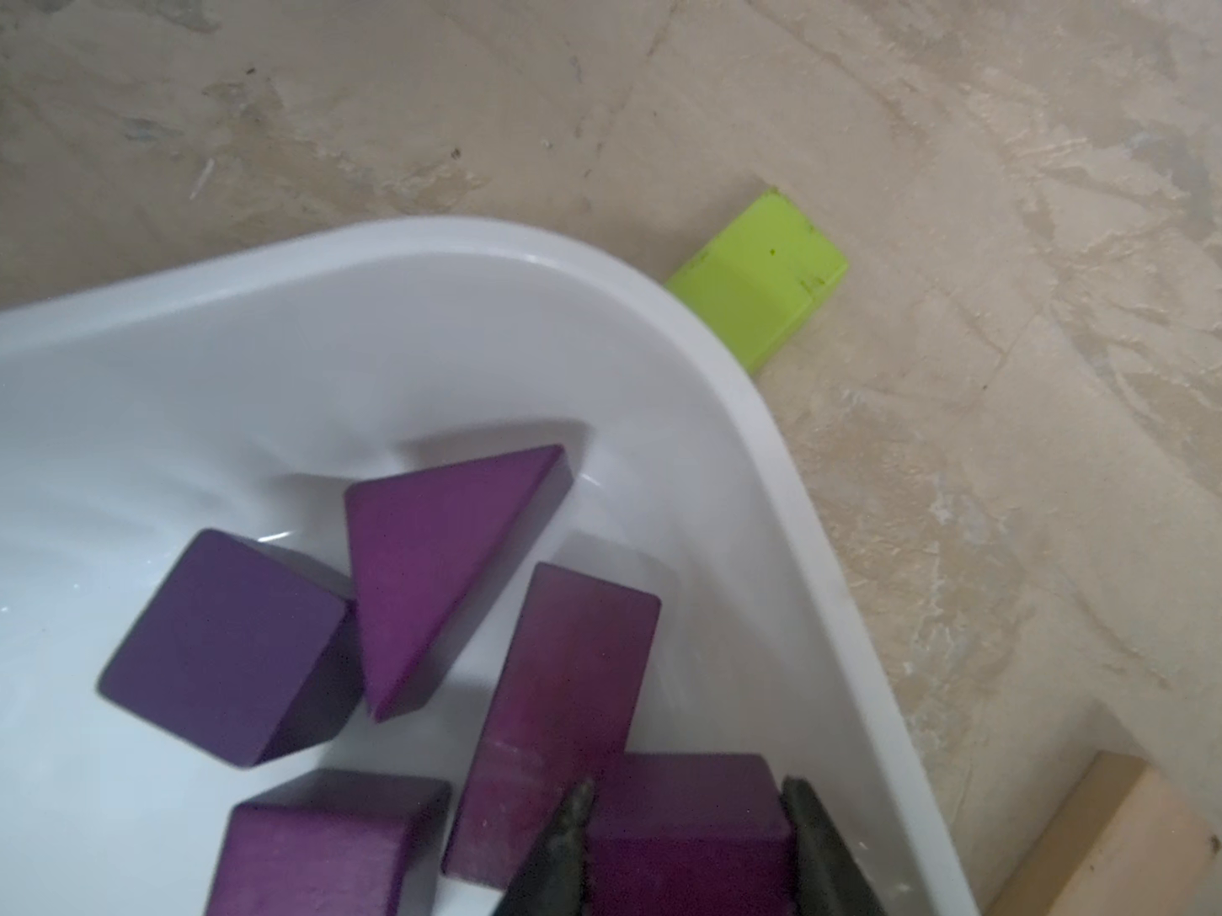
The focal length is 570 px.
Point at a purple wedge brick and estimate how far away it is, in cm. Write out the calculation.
Location: (691, 844)
Opposite edges: (587, 882), (793, 882)
Span in the image = 793 - 587 = 206 px
Actual span ≈ 2.8 cm
Distance from the camera = focal length * actual span / span in the image = 570 * 2.8 / 206 = 7.7 cm
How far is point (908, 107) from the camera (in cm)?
18.5
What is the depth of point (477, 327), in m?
0.098
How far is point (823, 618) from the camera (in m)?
0.084
